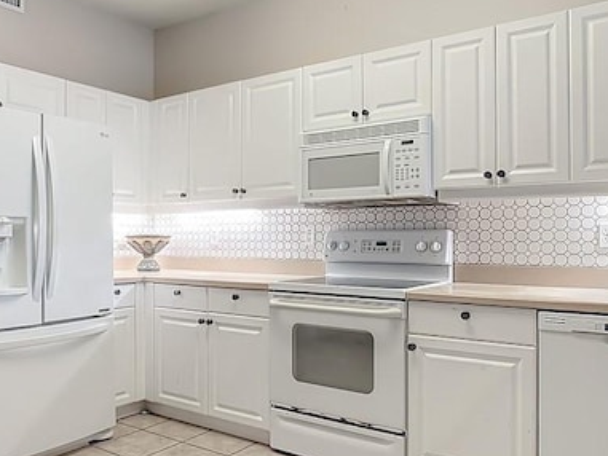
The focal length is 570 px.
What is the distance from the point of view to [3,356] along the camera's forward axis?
2.68 metres

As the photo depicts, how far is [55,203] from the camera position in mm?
2878

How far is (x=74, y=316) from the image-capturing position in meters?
2.99

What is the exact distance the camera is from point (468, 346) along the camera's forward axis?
8.16 ft

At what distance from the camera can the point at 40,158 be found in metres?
2.82

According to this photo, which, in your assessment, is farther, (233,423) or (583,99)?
(233,423)

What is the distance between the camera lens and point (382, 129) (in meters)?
3.03

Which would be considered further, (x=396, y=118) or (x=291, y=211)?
(x=291, y=211)

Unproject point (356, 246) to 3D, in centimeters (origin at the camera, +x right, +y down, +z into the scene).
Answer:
(30, 11, 337)

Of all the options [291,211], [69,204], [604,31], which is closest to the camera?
[604,31]

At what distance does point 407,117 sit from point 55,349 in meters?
2.19

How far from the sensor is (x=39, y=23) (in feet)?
12.3

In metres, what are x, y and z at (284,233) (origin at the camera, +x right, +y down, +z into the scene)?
(-0.13, 0.04, 3.79)

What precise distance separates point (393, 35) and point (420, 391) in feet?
6.68

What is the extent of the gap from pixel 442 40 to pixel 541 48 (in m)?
0.48

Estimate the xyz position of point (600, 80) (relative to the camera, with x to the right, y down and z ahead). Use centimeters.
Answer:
(126, -63, 253)

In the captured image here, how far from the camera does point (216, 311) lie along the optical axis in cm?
330

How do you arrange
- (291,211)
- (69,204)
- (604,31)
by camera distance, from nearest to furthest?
1. (604,31)
2. (69,204)
3. (291,211)

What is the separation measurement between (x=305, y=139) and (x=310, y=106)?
208 mm

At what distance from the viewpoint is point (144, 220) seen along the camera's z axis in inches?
173

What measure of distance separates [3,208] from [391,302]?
1.90 m

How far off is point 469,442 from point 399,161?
1.35 meters
